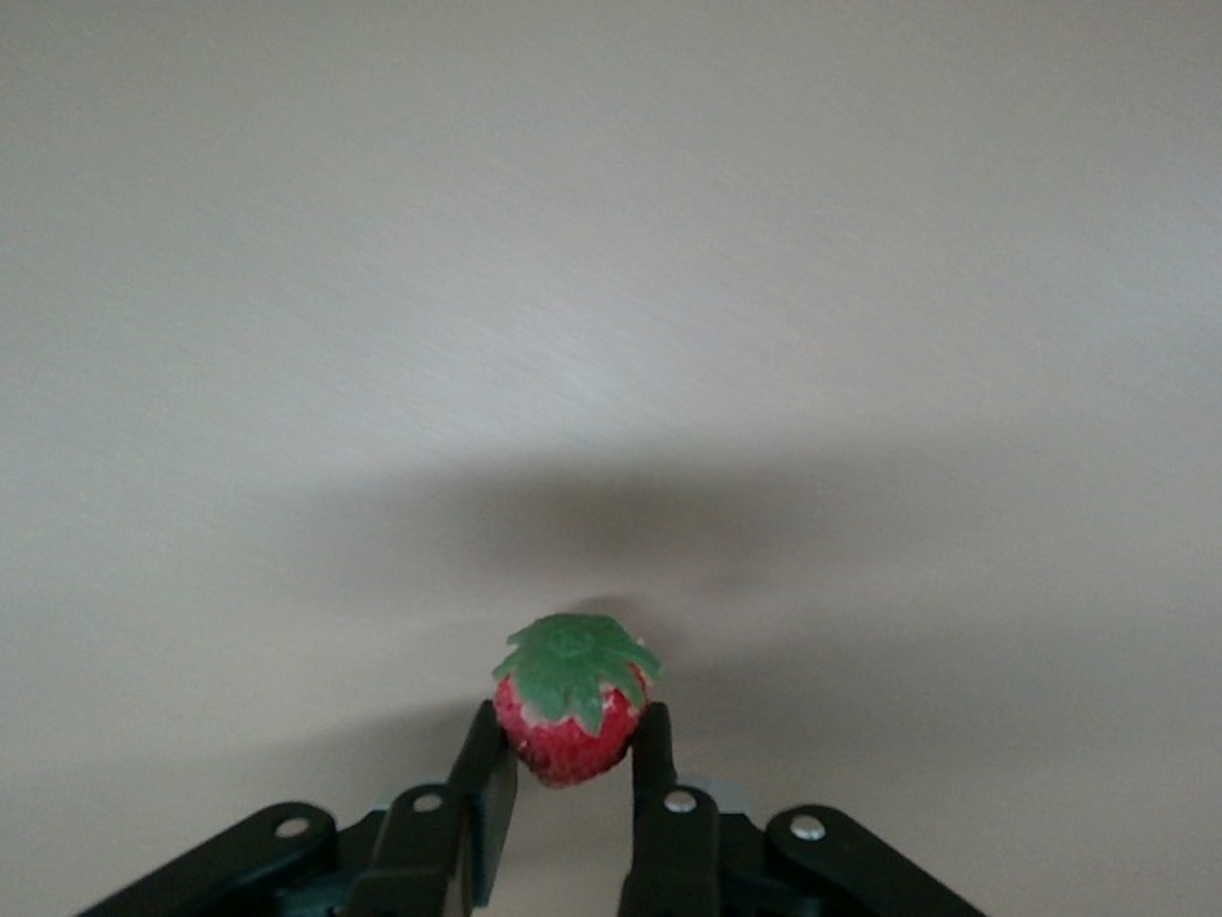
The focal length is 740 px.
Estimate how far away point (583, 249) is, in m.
0.17
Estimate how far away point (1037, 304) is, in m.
0.18
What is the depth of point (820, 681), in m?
0.18
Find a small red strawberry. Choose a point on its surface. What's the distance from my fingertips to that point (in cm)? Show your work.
Where the fingertips would meet: at (570, 746), depth ≈ 16.4 cm
Small red strawberry: at (575, 682), depth ≈ 14.1 cm
Ahead = object depth - fingertip depth = 14.1 - 16.4 = -2.3 cm
Right of the fingertips ≈ 0.2 cm
Down from the fingertips ≈ -2.1 cm
Total distance = √(ahead² + right² + down²) = √((-2.3)² + 0.2² + (-2.1)²) = 3.1 cm
